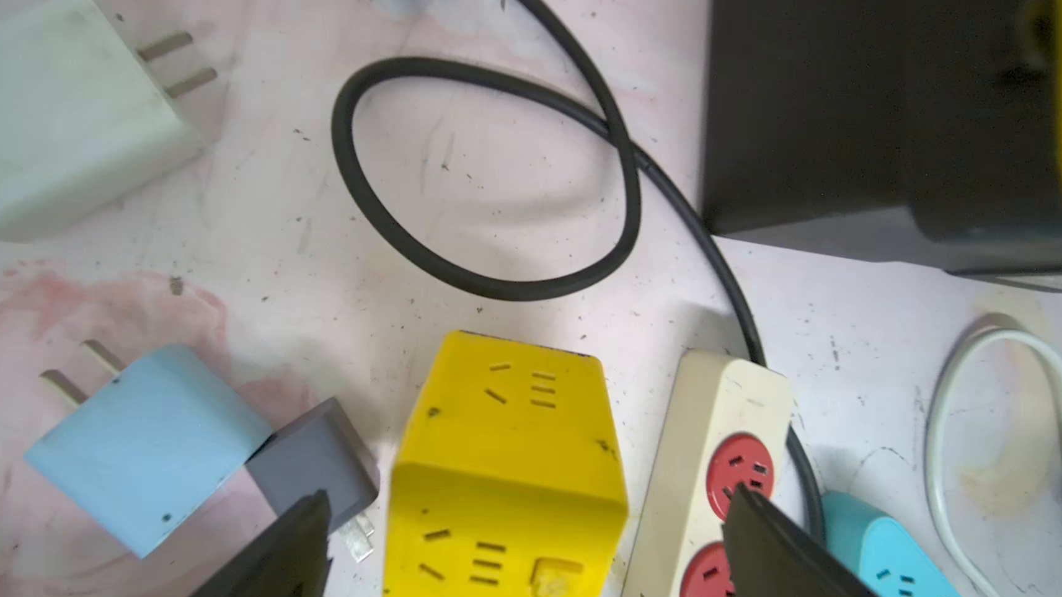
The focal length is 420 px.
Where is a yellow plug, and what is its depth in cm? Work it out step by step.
Position in the image: (508, 482)
Endpoints: (393, 469), (626, 513)
Size in the image = sqrt((626 - 393)^2 + (513 - 469)^2) = 237 px
Real size: about 5.1 cm
Depth = focal length * real size / size in the image = 420 * 5.1 / 237 = 9.0 cm
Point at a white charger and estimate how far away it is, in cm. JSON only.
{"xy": [65, 126], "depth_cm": 11.9}
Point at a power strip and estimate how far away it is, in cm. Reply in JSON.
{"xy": [722, 443], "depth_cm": 18.5}
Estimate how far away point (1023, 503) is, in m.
0.313
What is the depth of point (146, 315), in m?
0.144
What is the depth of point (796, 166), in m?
0.159
